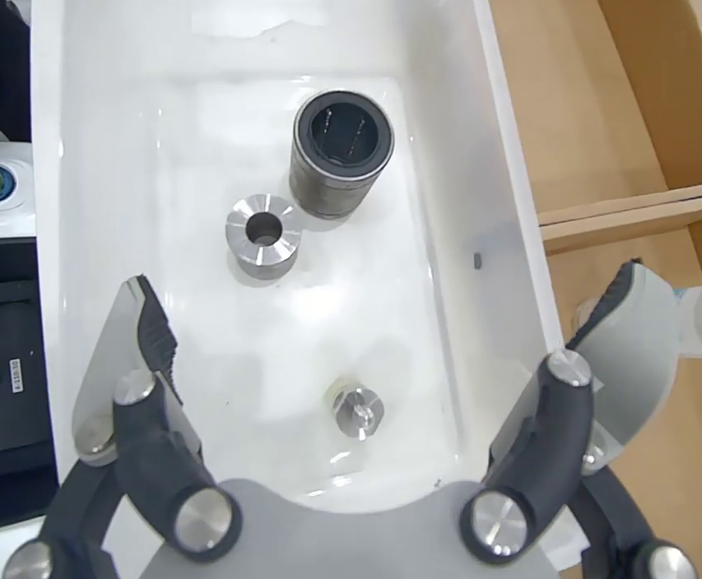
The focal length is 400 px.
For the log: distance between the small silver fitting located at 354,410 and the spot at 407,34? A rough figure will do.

23 cm.

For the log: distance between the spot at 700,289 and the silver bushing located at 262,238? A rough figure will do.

24 cm.

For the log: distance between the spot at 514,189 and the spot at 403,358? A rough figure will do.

13 cm.

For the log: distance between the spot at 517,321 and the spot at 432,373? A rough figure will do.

8 cm.

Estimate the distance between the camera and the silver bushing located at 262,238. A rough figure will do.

21 cm.

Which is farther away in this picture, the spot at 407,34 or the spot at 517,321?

The spot at 407,34.

